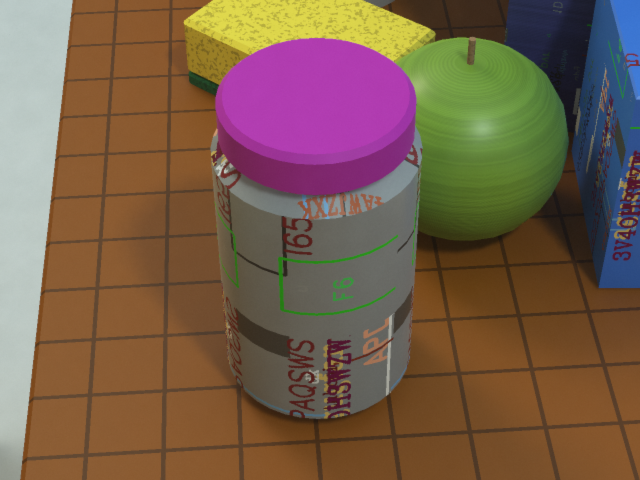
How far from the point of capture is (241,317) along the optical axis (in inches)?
16.49

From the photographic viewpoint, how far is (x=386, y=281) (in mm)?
403

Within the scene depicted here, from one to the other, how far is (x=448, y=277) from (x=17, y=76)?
5.514ft

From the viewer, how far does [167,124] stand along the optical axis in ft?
1.82

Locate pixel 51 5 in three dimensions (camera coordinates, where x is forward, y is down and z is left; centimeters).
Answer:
(220.6, -38.5, 44.1)

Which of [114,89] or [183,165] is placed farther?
[114,89]

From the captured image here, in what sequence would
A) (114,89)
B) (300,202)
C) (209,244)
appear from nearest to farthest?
(300,202) < (209,244) < (114,89)

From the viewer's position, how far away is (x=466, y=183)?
1.507ft

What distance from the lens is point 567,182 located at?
52.7cm

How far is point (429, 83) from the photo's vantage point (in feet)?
1.52

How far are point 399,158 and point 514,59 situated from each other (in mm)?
114

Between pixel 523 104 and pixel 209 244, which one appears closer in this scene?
pixel 523 104

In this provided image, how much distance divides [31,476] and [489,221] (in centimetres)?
17.7

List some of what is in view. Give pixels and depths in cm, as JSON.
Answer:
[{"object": "jar", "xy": [317, 224], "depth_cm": 37.6}]

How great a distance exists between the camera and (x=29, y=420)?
0.45 m

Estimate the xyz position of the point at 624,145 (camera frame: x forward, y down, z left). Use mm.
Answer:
(441, -31, -100)

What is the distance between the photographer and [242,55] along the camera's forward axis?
539 mm

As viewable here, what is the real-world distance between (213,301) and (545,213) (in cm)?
13.2
